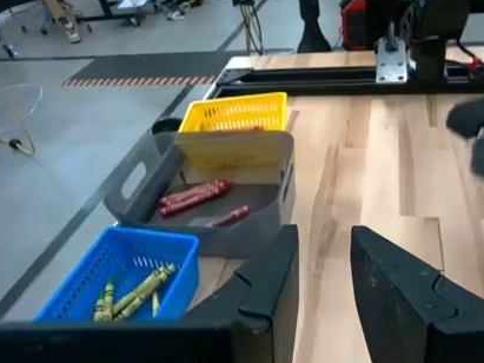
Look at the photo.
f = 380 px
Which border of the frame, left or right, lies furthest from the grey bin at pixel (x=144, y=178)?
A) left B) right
B
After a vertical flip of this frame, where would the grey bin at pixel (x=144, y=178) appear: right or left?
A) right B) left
B
